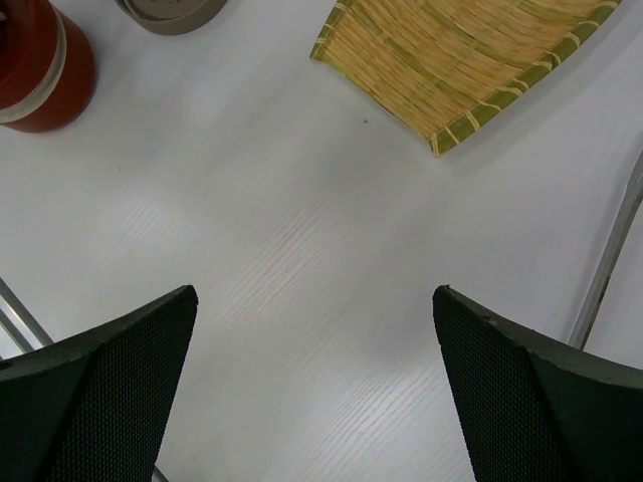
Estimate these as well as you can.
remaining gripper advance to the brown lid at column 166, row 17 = 29.1 centimetres.
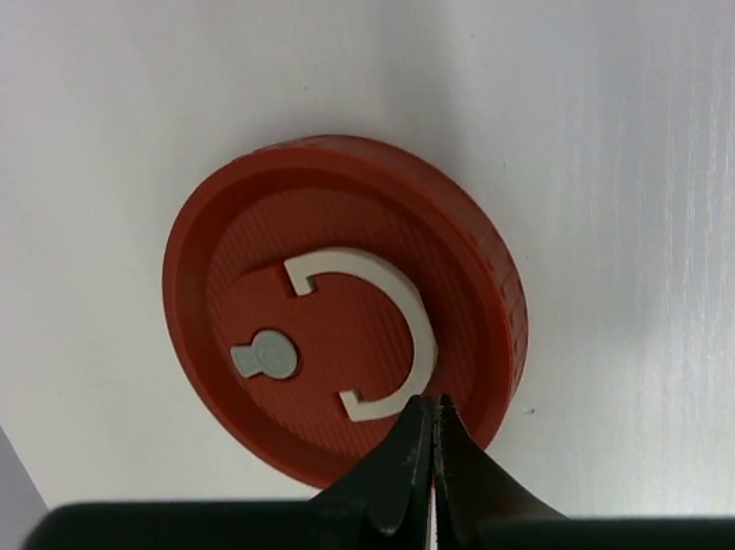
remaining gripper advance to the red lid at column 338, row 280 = 3.1 centimetres.
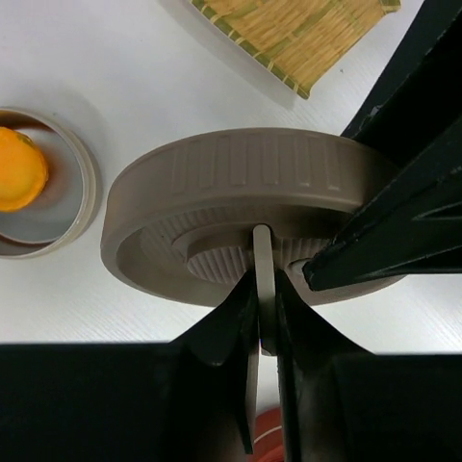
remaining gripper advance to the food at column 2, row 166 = 14.3 centimetres.
